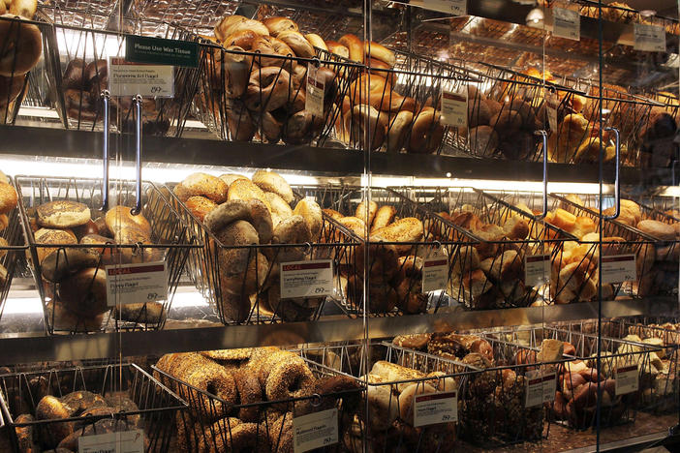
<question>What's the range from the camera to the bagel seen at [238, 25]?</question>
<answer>approx. 1.81 m</answer>
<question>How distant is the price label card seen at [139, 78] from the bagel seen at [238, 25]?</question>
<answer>approx. 0.29 m</answer>
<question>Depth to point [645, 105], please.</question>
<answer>approx. 2.25 m</answer>
